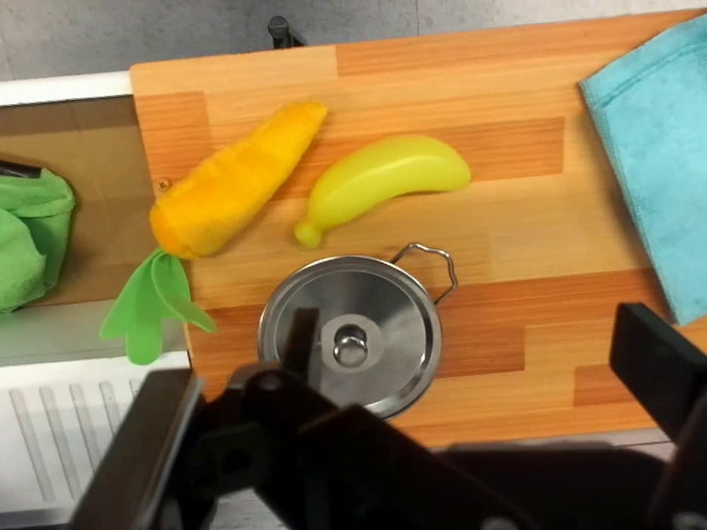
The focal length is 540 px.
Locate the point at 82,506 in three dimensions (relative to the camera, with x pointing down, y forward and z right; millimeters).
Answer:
(36, 83, -41)

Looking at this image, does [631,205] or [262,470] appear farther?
[631,205]

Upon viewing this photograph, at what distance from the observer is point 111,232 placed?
411 mm

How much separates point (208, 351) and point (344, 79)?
0.178 meters

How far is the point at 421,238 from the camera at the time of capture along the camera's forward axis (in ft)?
1.000

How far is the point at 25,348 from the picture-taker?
36.9 cm

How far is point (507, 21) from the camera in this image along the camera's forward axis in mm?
783

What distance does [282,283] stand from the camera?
0.298 m

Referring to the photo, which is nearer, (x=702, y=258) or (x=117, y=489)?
(x=117, y=489)

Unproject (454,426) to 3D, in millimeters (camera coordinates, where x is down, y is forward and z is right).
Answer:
(103, 340, 64)

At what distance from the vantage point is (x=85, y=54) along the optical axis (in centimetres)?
82.1

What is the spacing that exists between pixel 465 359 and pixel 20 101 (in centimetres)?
29.0

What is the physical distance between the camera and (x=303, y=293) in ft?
0.987

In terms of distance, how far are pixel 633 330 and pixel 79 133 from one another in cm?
36.2

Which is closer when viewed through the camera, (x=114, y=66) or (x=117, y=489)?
(x=117, y=489)

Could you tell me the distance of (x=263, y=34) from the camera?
2.638 feet

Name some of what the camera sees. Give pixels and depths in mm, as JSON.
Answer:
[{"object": "orange carrot", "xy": [238, 180], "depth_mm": 268}, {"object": "yellow banana", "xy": [385, 177], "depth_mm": 272}, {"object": "wooden counter", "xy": [548, 232], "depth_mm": 301}, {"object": "lid", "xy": [381, 324], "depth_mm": 300}]

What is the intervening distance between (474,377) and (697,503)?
0.262 m
